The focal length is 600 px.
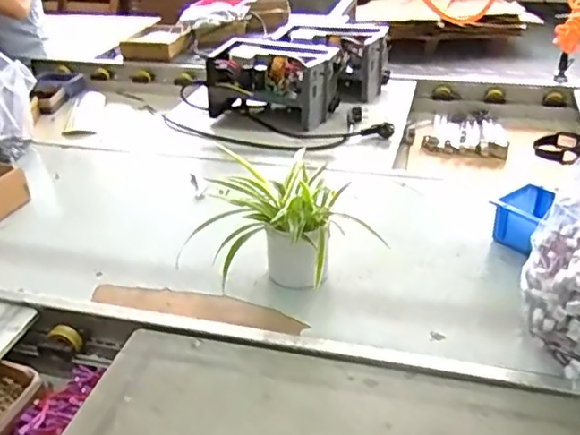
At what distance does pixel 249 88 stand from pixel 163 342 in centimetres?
82.8

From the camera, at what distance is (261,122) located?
4.912 feet

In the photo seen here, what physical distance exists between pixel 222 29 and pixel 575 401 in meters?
1.778

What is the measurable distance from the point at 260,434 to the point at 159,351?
184mm

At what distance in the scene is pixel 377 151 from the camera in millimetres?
1336

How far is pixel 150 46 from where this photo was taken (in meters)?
1.973

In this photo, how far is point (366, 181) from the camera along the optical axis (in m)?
1.116

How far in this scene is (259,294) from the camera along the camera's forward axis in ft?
2.867

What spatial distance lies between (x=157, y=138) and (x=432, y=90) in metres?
0.792

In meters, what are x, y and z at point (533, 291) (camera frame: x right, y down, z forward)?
(0.299, 0.091, 0.736)

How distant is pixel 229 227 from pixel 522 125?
3.502 feet

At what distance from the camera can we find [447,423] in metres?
0.665

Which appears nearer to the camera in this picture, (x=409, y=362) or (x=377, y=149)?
(x=409, y=362)

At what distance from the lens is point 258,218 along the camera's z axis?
33.56 inches

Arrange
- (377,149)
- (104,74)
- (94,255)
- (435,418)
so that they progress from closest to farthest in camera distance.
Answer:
(435,418) → (94,255) → (377,149) → (104,74)

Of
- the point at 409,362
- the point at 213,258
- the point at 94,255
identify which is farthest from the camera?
the point at 94,255

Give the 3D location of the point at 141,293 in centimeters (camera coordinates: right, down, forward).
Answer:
(-21.8, 11.2, 88.5)

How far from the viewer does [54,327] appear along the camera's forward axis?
2.807 feet

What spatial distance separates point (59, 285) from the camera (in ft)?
3.079

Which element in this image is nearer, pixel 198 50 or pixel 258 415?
pixel 258 415

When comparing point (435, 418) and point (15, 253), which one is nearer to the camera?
point (435, 418)

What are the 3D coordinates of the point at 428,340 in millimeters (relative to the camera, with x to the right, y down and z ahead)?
(180, 160, 779)

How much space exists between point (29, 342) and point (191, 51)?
1.383 metres
